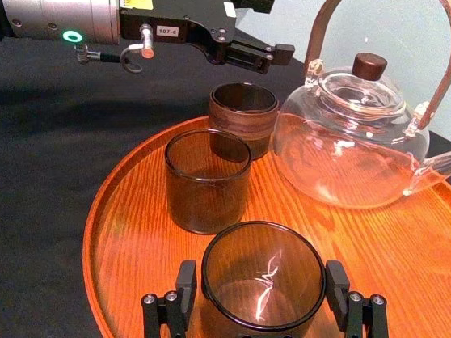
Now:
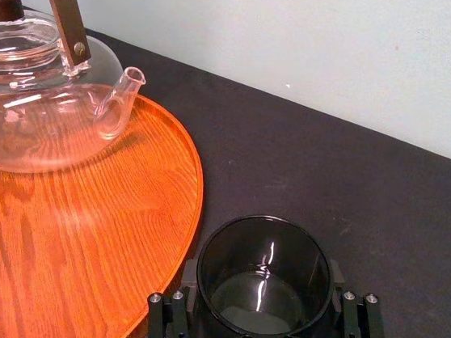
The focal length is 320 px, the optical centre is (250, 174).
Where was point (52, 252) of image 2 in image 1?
[370, 289]
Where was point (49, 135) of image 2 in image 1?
[370, 180]
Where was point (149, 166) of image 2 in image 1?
[431, 229]
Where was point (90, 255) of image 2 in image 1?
[406, 305]
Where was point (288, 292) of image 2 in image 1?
out of view
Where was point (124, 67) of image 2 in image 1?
hidden
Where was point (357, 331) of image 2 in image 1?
on the gripper
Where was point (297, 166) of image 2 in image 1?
out of view
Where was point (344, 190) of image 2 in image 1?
out of view
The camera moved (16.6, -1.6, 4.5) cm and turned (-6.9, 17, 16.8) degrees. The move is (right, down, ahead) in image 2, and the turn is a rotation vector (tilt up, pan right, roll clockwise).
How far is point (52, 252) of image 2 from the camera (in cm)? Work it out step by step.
Same point in image 1: (370, 289)
Lens distortion: small
Without the rotation = (370, 289) rotated by (6.9, -17, -16.8) degrees = (289, 219)
Parallax in x = 289 - 52 = 237 px
Pixels from centre = 289 - 250 = 39 px
Depth = (focal length * move right - pixels from centre * move ahead) / parallax = (320 * 16.6 - 39 * 4.5) / 237 = (5312 - 175.5) / 237 = 5136.5 / 237 = 21.7 cm
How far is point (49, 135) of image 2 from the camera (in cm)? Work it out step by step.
Same point in image 1: (370, 180)
Lens distortion: small
Without the rotation = (370, 180) rotated by (6.9, -17, -16.8) degrees = (263, 123)
Parallax in x = 263 - 49 = 214 px
Pixels from centre = 263 - 250 = 13 px
Depth = (focal length * move right - pixels from centre * move ahead) / parallax = (320 * 16.6 - 13 * 4.5) / 214 = (5312 - 58.5) / 214 = 5253.5 / 214 = 24.5 cm
